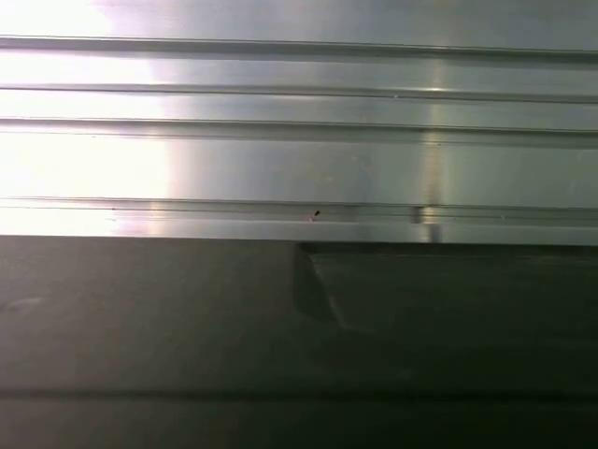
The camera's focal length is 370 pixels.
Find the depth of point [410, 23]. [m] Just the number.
0.177
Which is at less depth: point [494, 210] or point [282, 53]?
point [282, 53]
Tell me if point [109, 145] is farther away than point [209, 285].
Yes.
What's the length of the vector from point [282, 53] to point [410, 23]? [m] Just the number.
0.063
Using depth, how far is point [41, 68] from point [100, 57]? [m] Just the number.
0.031
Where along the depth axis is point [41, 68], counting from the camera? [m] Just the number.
0.183
